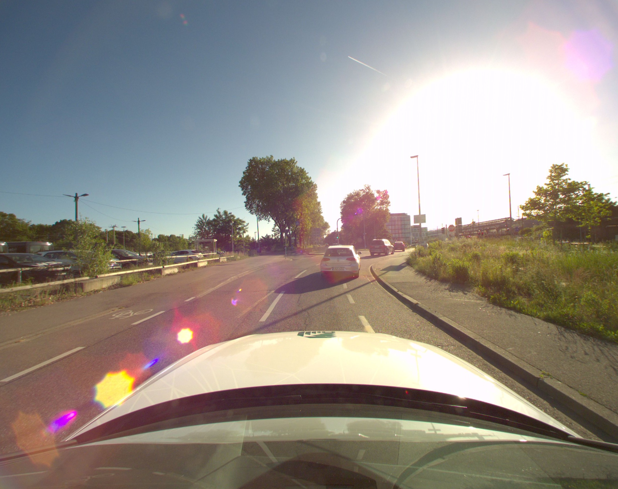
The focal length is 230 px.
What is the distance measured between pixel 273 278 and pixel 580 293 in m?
9.47

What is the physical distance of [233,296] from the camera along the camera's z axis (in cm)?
727

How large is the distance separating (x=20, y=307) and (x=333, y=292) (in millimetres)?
8706

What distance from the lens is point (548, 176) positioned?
1744 centimetres

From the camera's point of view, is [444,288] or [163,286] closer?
[444,288]

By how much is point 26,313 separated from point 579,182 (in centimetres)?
2977

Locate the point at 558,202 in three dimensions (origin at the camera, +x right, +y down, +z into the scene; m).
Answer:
(17.70, -2.86, 16.69)

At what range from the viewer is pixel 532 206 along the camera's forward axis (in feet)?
57.0

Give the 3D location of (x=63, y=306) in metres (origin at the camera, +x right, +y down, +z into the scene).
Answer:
(-7.03, 1.77, 6.50)

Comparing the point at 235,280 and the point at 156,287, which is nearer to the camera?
the point at 156,287

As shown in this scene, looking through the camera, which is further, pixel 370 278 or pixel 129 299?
pixel 370 278

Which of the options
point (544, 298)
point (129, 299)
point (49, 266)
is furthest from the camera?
point (49, 266)

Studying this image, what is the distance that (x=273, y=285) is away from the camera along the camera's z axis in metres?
8.89

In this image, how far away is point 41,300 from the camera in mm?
6798

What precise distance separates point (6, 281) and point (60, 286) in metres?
4.72

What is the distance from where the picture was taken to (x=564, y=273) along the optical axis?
5326 mm

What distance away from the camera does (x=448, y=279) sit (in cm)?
809

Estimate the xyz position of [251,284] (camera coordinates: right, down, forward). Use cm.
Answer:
(-244, 163, 915)

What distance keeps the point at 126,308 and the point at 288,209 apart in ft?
150

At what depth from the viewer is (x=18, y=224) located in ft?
258

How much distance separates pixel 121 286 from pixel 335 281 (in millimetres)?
8699

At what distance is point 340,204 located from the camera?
2986 inches

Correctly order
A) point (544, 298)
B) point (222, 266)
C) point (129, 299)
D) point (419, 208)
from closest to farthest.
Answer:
point (544, 298) < point (129, 299) < point (222, 266) < point (419, 208)
